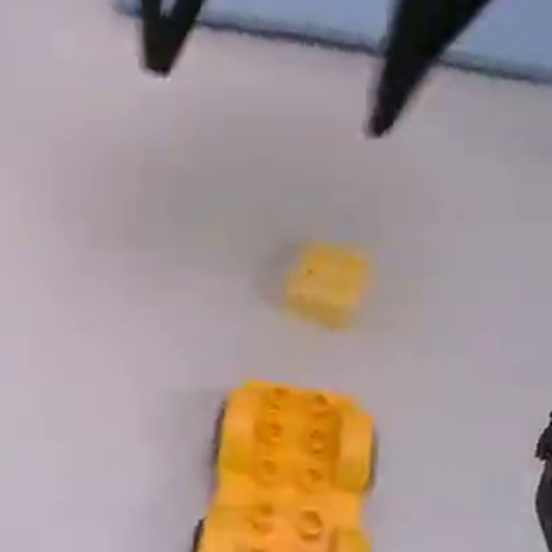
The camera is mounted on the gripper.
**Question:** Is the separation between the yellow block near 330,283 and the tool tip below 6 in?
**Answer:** no

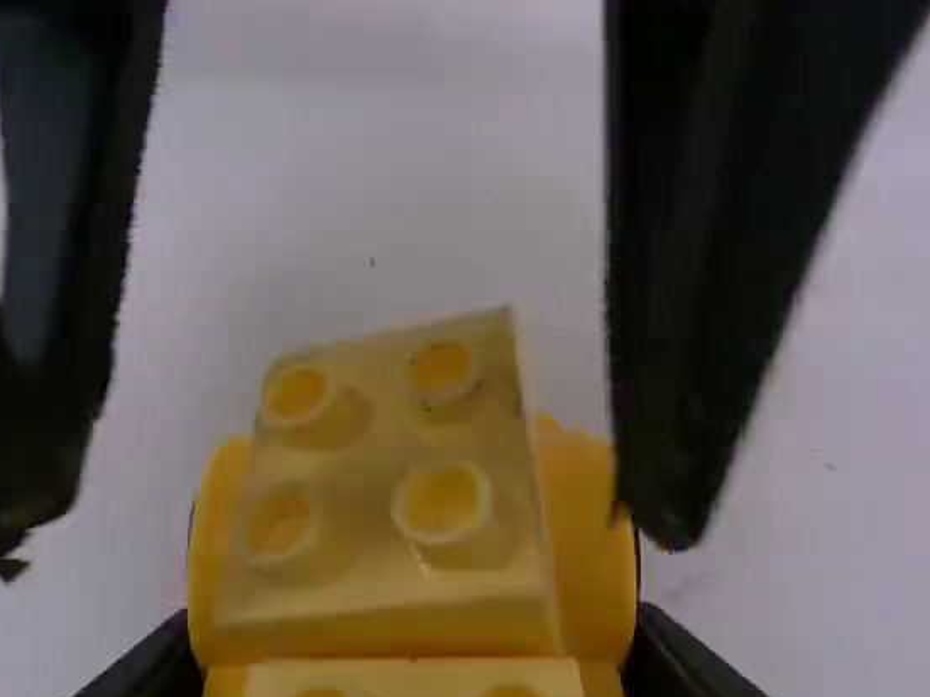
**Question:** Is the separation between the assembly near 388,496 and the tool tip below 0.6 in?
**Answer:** no

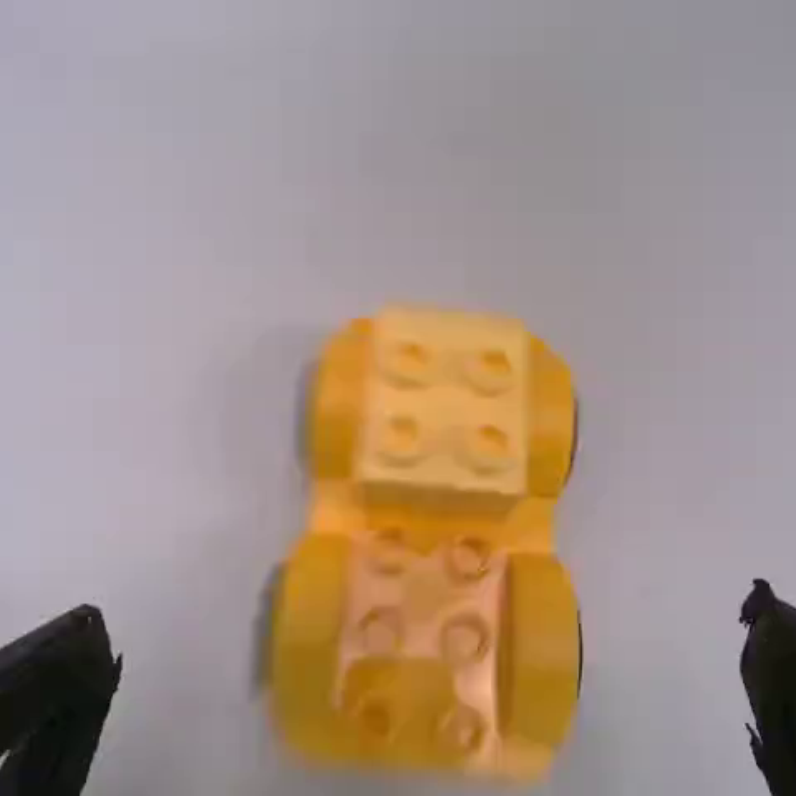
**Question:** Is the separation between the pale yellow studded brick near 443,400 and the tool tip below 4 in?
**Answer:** yes

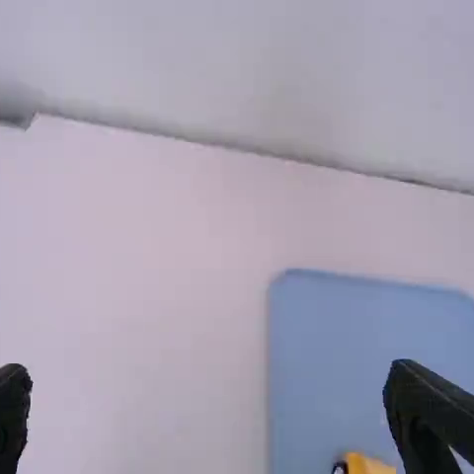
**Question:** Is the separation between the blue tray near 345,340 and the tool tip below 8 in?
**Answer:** no

